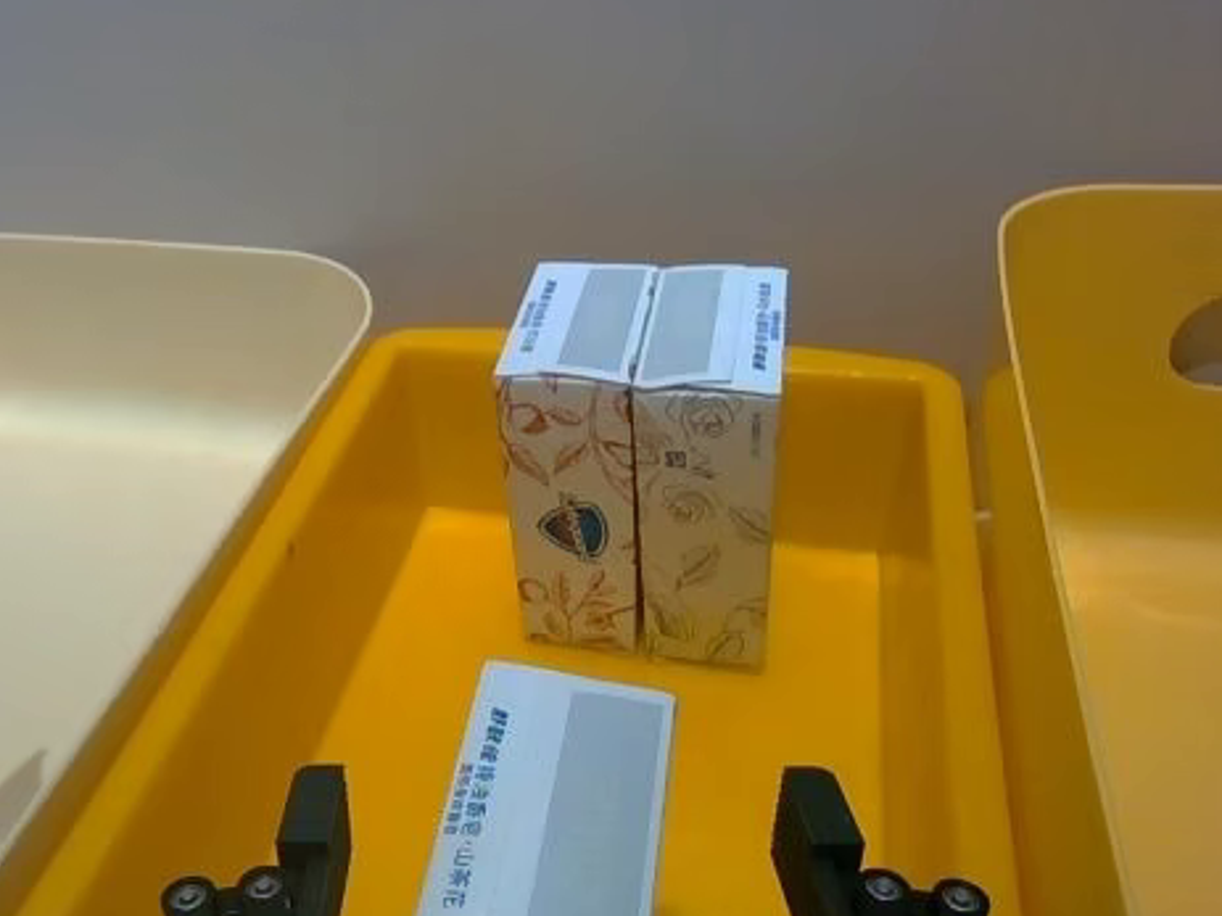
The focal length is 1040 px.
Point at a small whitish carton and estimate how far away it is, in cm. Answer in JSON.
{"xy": [711, 368], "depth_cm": 24.8}
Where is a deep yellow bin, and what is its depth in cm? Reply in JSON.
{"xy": [352, 624], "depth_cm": 31.9}
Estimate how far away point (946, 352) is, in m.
0.332
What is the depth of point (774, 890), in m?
0.264
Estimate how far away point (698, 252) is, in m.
0.333
